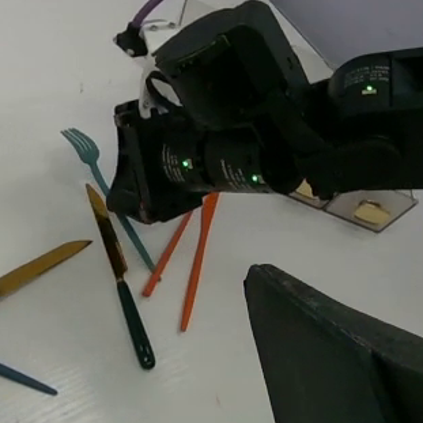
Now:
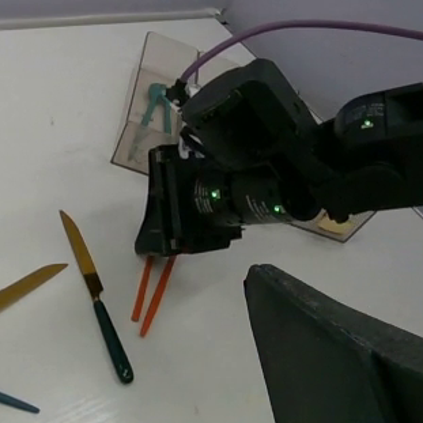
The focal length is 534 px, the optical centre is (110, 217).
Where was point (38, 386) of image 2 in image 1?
[57, 367]
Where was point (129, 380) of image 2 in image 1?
[151, 365]
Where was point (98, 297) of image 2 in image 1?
[122, 277]
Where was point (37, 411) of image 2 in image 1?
[55, 393]
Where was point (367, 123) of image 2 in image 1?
moved
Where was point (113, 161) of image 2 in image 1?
hidden
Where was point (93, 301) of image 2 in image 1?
[116, 281]
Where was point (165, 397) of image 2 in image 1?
[186, 386]
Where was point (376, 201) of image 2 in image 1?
moved
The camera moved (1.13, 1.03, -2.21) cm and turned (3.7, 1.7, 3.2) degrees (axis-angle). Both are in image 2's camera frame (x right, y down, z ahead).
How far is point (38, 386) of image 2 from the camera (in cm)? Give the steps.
In image 1: (57, 367)
Lens distortion: small
Without the rotation = (57, 367) rotated by (-3.7, -1.7, -3.2) degrees = (49, 409)
Disparity in y = 409 − 386 = 23 px
Pixels from centre = 409 − 217 = 192 px
Depth = (focal length × move down − pixels from centre × move ahead) / disparity = (534 × 1.03 − 192 × (-2.21)) / 23 = (550.02 − (-424.32)) / 23 = 974.34 / 23 = 42.4 cm
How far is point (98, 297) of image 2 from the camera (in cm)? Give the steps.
In image 1: (122, 277)
Lens distortion: small
Without the rotation = (122, 277) rotated by (-3.7, -1.7, -3.2) degrees = (111, 312)
Disparity in y = 312 − 297 = 15 px
Pixels from centre = 312 − 217 = 95 px
Depth = (focal length × move down − pixels from centre × move ahead) / disparity = (534 × 1.03 − 95 × (-2.21)) / 15 = (550.02 − (-209.95)) / 15 = 759.97 / 15 = 50.7 cm
